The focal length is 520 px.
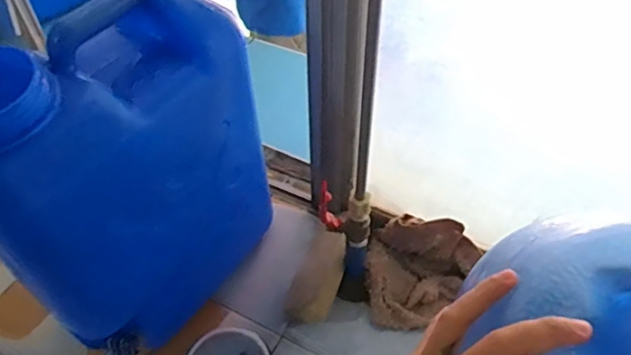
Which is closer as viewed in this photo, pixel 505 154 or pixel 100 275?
pixel 100 275

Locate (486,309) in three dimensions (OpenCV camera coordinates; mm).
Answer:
(107, 83, 330)

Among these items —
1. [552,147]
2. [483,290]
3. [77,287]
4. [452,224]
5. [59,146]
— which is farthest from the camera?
[452,224]

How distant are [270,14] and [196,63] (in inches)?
28.31

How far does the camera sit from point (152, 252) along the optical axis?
0.568m

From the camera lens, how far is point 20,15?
90.3 centimetres

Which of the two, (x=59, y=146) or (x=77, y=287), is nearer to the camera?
(x=59, y=146)

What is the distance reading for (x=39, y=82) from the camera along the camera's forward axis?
42.2cm

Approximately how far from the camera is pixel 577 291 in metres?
0.324

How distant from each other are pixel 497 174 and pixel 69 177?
49.3 centimetres

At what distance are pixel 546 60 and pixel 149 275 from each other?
1.641 ft

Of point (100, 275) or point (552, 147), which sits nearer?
point (100, 275)

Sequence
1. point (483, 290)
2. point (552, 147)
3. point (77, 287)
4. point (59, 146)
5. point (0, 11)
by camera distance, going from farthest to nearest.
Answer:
point (0, 11) > point (552, 147) > point (77, 287) > point (59, 146) > point (483, 290)

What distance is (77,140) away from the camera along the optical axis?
445 mm

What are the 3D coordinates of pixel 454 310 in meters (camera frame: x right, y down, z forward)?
(0.088, 0.084, 0.332)

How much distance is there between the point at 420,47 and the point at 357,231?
0.771 feet

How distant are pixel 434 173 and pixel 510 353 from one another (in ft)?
1.337

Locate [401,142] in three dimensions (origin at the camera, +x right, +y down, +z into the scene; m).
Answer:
(0.110, -0.045, 0.673)

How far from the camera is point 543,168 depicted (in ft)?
2.085

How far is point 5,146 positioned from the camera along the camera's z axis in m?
0.404

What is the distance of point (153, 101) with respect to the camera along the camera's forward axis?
505 millimetres

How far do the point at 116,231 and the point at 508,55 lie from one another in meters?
0.458

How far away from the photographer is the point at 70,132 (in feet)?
1.447
